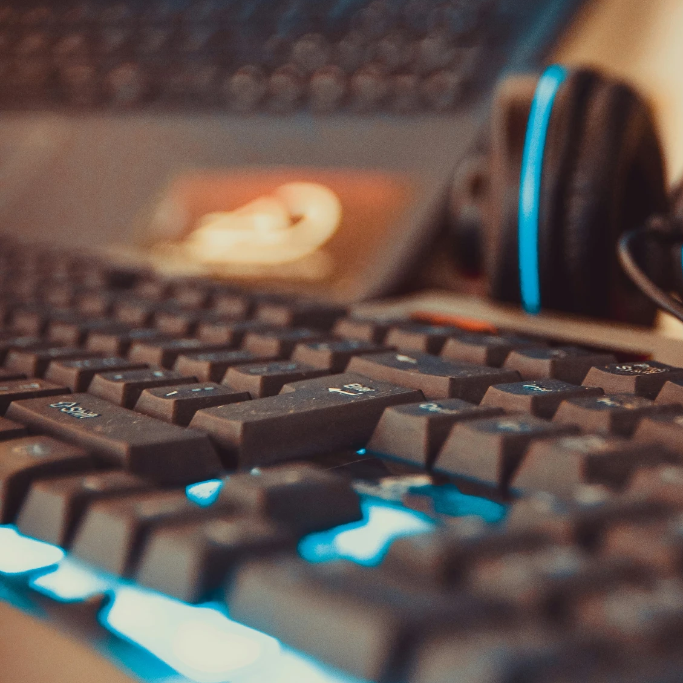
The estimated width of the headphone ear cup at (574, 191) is 9 centimeters.
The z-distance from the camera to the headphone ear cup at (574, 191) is 63 centimeters.
